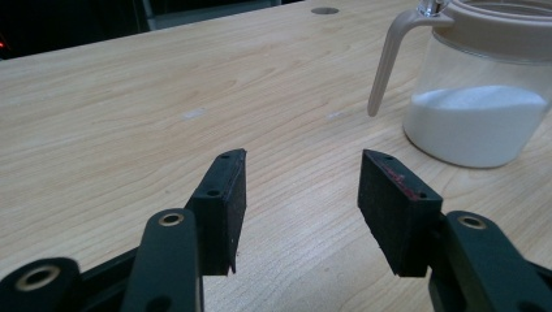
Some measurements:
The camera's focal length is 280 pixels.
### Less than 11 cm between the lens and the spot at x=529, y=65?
no

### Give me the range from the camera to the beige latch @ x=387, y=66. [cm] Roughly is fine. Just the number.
18

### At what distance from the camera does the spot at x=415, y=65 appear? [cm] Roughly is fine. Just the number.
31

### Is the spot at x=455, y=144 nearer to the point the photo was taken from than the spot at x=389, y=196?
no

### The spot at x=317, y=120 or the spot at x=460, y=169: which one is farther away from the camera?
spot at x=317, y=120

